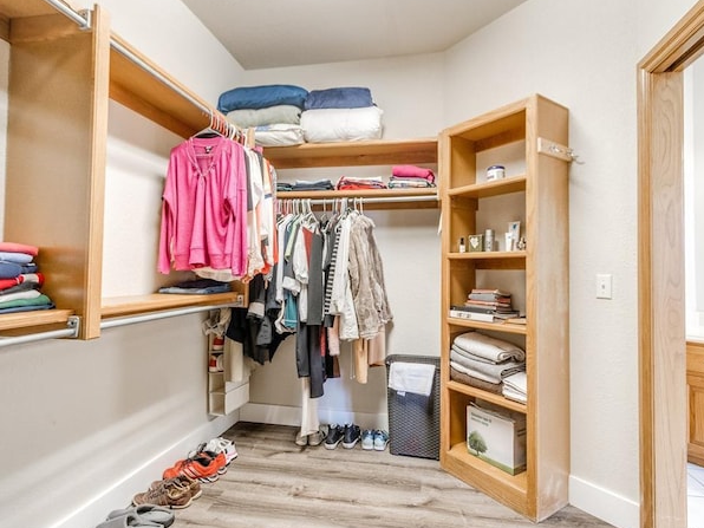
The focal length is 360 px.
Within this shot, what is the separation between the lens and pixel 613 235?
169 cm

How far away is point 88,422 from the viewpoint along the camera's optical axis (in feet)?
5.16

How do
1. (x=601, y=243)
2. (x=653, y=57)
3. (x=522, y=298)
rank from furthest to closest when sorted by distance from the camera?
(x=522, y=298)
(x=601, y=243)
(x=653, y=57)

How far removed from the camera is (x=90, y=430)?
158cm

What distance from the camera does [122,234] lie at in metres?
1.77

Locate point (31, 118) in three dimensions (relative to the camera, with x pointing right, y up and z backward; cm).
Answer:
(-105, 48, -122)

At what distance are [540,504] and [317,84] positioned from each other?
2.96 metres

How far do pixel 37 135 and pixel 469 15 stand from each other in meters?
2.30

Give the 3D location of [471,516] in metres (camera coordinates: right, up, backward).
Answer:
(0.56, -1.19, -1.71)

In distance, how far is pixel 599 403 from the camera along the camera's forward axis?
68.5 inches

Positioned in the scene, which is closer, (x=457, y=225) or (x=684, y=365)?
(x=684, y=365)

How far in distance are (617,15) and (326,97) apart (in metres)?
1.59

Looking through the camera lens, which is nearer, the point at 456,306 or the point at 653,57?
the point at 653,57

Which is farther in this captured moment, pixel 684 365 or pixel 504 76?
pixel 504 76

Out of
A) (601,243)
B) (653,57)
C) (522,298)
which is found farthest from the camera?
(522,298)

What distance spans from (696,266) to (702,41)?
176 centimetres

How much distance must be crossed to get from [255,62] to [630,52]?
237 centimetres

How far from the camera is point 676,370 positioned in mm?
1525

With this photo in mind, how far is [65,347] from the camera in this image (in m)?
1.46

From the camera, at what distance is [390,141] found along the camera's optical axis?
2.34m

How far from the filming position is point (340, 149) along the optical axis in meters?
2.49

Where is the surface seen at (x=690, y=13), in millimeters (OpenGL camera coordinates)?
(1196, 885, -1257)

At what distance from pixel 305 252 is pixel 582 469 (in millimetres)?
1846
